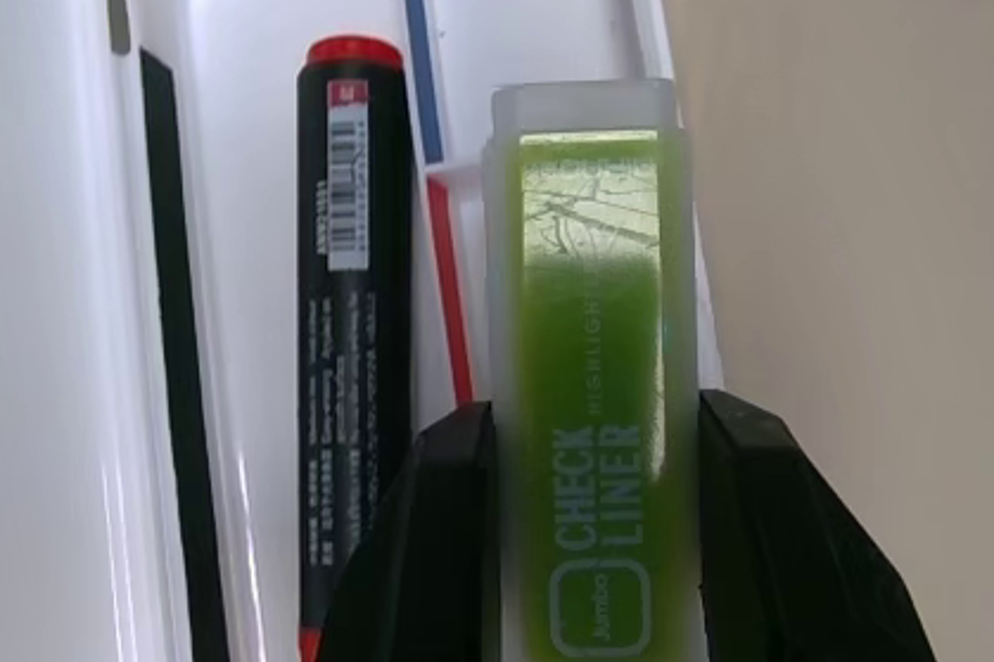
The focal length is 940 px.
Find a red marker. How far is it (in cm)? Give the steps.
Position in the image: (347, 323)
Edges: (300, 361), (411, 361)
Size in pixels = 411 − 300 = 111 px
Actual size ≈ 1.7 cm
Distance from the camera = focal length × actual size / size in pixels = 940 × 1.7 / 111 = 14.4 cm
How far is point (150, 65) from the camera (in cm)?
16.3
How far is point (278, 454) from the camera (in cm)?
15.8
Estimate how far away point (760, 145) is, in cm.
15.0
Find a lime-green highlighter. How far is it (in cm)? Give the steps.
Position in the image: (596, 366)
Edges: (500, 448), (697, 438)
Size in pixels = √((697 − 500)² + (448 − 438)²) = 197 px
Actual size ≈ 2.4 cm
Distance from the camera = focal length × actual size / size in pixels = 940 × 2.4 / 197 = 11.5 cm
